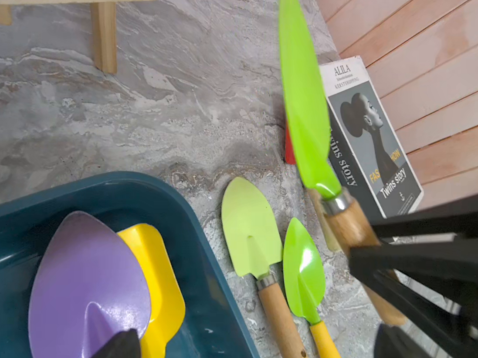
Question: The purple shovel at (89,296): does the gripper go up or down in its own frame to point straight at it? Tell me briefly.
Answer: The gripper should go down.

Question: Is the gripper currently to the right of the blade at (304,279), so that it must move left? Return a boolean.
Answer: false

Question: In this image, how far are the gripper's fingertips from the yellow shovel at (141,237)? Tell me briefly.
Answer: Approximately 14.2 cm.

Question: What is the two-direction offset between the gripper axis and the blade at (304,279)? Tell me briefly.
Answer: Go 5.6 cm right and 17.4 cm down.

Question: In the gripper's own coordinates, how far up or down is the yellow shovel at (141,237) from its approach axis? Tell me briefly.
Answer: Move the gripper 4.5 cm down.

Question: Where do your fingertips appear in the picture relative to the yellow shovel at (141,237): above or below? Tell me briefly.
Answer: The fingertips appear below the yellow shovel at (141,237) in the picture.

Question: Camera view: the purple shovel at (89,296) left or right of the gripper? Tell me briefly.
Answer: Left, as far as I can tell.

